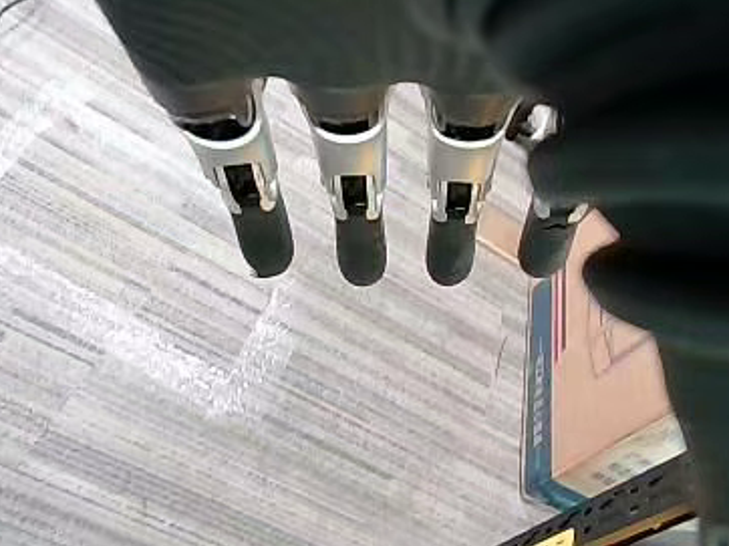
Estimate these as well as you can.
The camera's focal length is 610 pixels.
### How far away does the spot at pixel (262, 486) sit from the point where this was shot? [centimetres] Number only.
64

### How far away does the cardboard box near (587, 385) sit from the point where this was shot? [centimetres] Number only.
77

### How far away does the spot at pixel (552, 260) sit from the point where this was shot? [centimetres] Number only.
15

